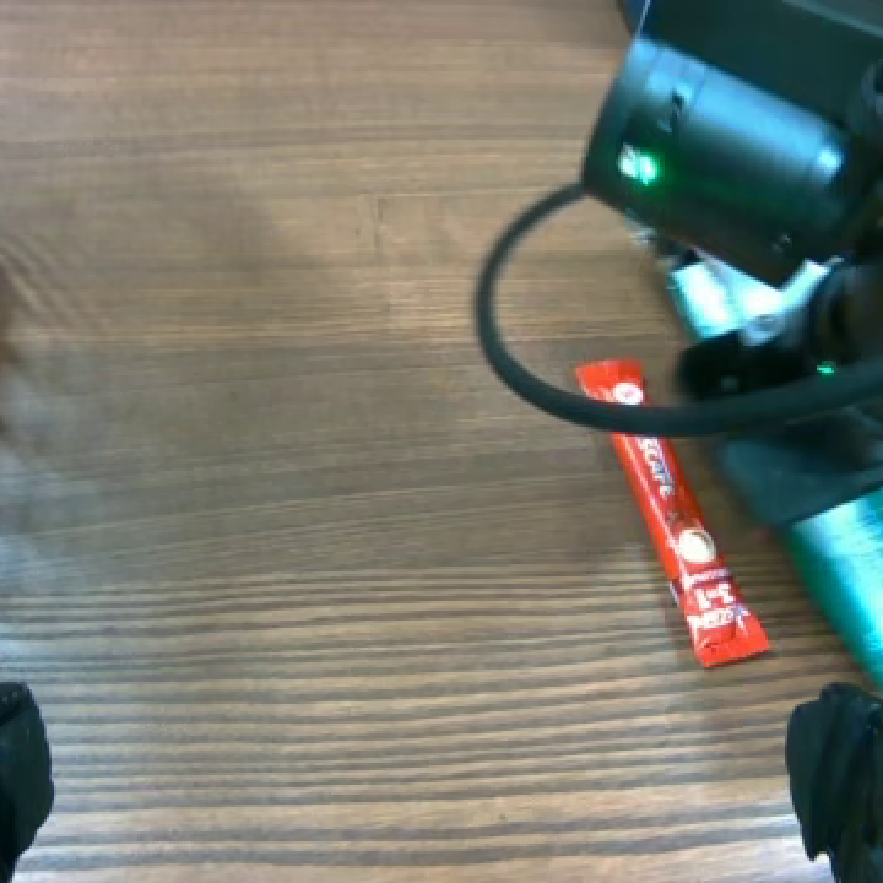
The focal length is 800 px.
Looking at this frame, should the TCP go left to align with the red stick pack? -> no
